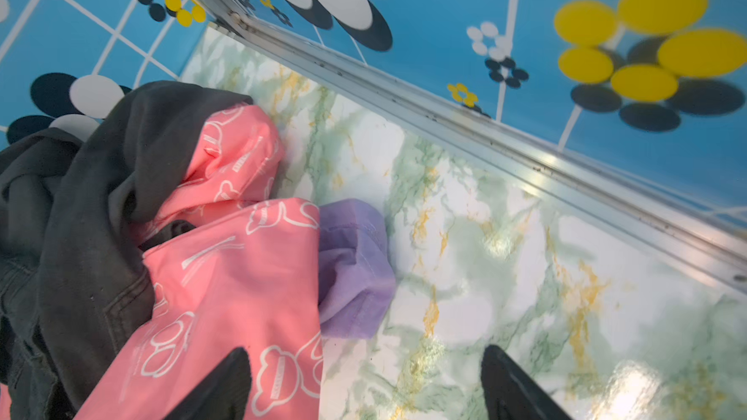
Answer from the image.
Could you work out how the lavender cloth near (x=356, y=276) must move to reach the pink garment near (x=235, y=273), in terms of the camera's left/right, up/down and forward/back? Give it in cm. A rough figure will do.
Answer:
Left by 7 cm, up by 1 cm, back by 3 cm
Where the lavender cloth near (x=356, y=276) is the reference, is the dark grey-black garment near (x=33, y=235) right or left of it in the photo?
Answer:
Left
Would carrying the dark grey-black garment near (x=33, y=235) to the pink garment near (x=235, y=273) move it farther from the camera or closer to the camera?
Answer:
Closer
